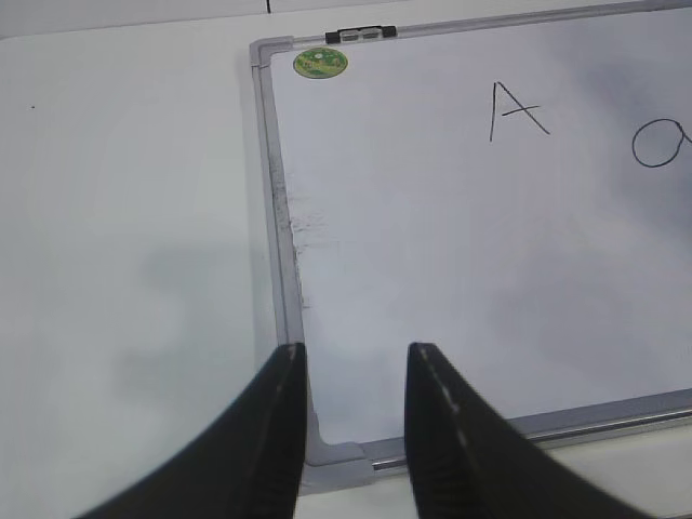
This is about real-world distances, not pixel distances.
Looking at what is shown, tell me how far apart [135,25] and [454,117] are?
1.291ft

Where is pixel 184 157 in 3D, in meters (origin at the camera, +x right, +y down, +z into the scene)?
(-0.146, -0.076, 0.480)

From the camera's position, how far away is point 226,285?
1.284ft

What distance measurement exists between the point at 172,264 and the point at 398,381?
19.3 cm

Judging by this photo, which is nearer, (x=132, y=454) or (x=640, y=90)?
(x=132, y=454)

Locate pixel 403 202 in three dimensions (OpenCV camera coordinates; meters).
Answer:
(0.047, -0.031, 0.427)

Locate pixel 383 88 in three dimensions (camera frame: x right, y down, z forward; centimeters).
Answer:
(3.6, -15.0, 52.2)

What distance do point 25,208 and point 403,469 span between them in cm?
36.7

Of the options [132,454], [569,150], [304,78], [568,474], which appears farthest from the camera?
[304,78]

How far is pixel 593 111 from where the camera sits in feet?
1.610

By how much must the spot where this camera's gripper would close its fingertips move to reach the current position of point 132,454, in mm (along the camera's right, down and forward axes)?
(-129, 91, 198)

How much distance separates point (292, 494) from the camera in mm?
100

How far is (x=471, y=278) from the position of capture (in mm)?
380

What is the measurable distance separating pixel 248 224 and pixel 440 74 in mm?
254

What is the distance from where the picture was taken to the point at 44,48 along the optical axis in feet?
1.963

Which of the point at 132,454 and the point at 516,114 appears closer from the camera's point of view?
the point at 132,454

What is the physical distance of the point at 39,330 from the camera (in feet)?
1.223

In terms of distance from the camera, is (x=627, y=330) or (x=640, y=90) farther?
(x=640, y=90)

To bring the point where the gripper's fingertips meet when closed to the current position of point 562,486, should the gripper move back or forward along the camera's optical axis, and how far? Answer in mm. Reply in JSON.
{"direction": "back", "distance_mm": 52}

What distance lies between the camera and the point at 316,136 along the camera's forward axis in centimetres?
48.0

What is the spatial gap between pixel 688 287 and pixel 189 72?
491 mm

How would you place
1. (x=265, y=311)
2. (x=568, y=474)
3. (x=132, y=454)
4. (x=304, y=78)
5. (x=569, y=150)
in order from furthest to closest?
(x=304, y=78), (x=569, y=150), (x=265, y=311), (x=132, y=454), (x=568, y=474)

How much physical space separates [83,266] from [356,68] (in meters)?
0.317

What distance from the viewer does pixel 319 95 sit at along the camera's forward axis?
518 millimetres

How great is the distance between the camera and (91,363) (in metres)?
0.355

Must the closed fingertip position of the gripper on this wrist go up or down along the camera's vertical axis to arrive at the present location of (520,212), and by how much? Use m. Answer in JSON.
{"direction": "up", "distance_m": 0.058}

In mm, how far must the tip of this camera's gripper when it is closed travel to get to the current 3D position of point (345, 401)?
215
